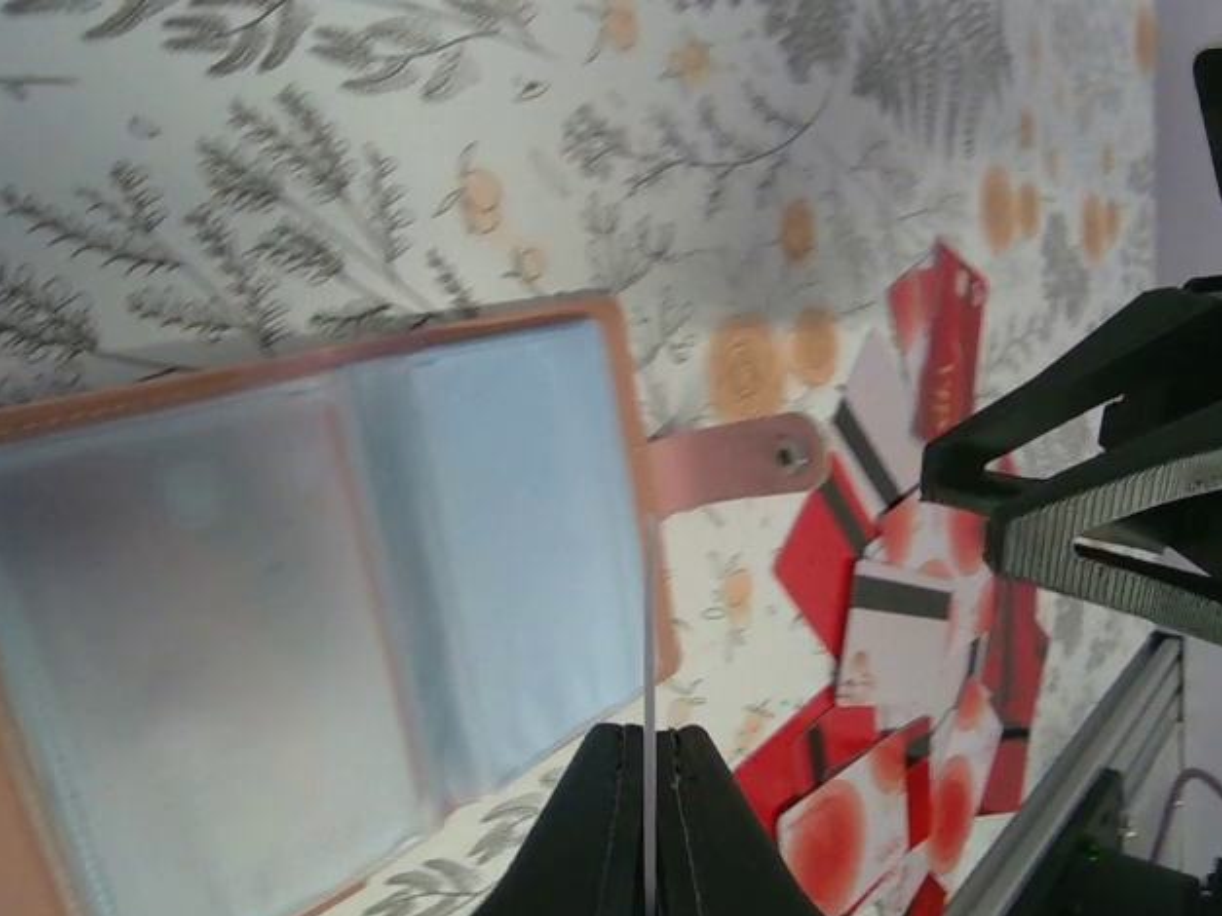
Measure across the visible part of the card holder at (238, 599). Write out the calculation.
Actual size ≈ 10.0 cm
Edge pixels: (287, 358), (385, 858)
Apparent size = √((385 - 287)² + (858 - 358)²) = 510 px
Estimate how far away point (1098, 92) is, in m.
0.503
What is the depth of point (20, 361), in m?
0.129
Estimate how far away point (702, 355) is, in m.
0.247
